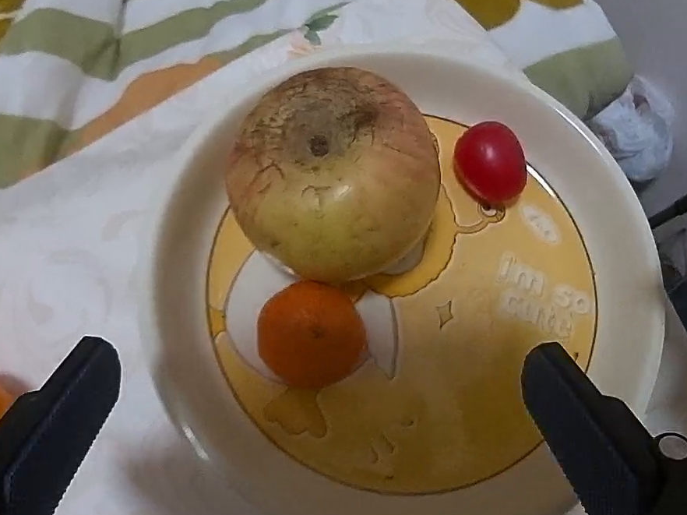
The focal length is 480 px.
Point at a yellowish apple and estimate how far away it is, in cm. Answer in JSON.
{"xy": [332, 173], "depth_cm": 13.6}
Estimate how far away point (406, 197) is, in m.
0.14
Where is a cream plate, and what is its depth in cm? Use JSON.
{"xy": [623, 227], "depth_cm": 17.6}
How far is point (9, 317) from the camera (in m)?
0.17
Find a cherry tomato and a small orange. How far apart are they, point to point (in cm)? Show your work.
Cherry tomato: pixel (491, 162), depth ≈ 18.7 cm
Small orange: pixel (311, 335), depth ≈ 14.4 cm
Offset in the image plane ≈ 9.2 cm
Depth offset = 18.7 - 14.4 = 4.3 cm
Total distance = √(offset in the image plane² + depth offset²) = √(9.2² + 4.3²) = 10.2 cm
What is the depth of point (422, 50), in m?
0.20
